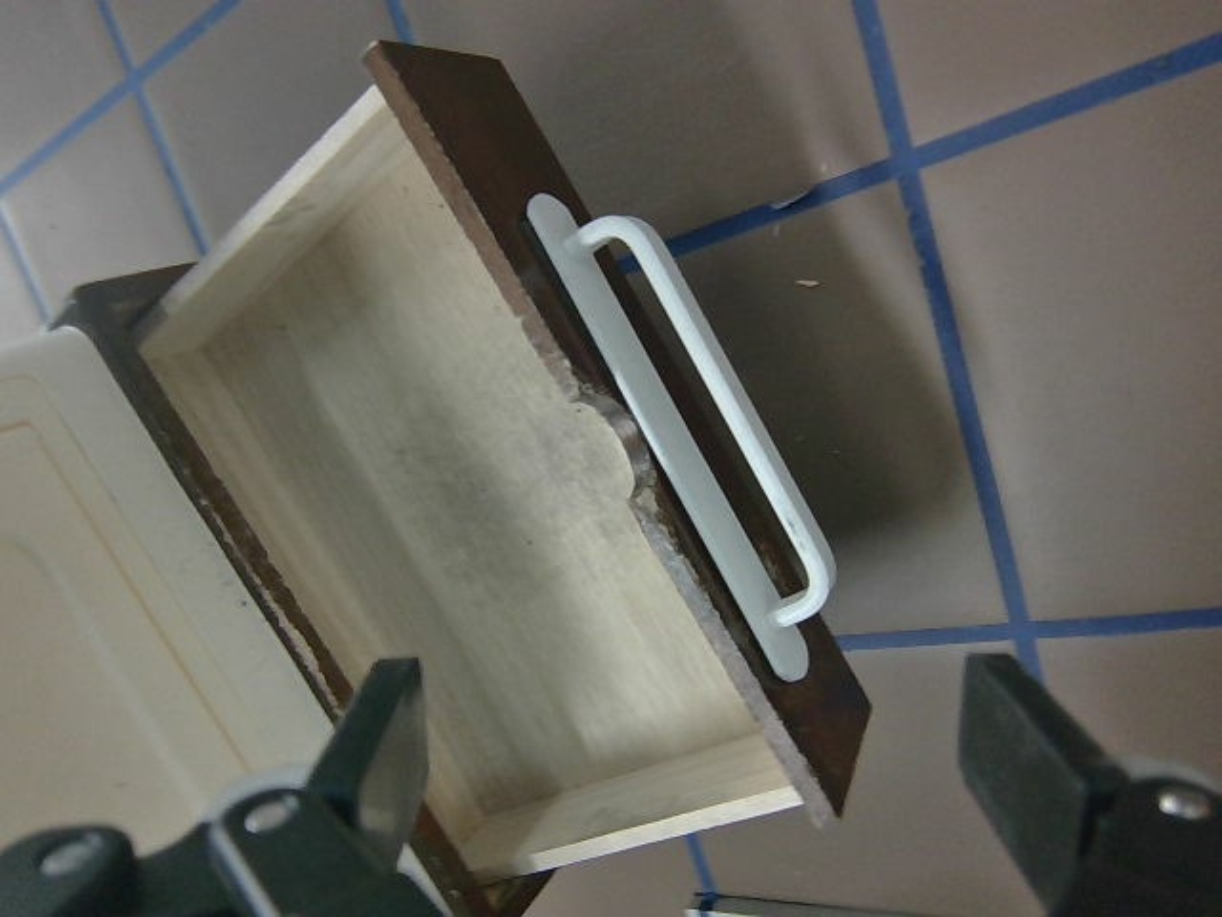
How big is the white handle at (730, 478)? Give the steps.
Physical size ≈ 16.3 cm
Edge pixels: (591, 222), (806, 618)
Apparent size = √((806 − 591)² + (618 − 222)²) = 451 px
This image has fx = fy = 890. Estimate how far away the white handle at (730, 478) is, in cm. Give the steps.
Distance from the camera = focal length × physical size ÷ apparent size = 890 × 16.3 ÷ 451 = 32.2 cm
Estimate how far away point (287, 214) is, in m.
0.367
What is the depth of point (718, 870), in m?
0.604
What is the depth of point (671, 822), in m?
0.373
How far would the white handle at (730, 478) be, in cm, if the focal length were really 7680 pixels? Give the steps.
Distance from the camera = focal length × physical size ÷ apparent size = 7680 × 16.3 ÷ 451 = 277.6 cm
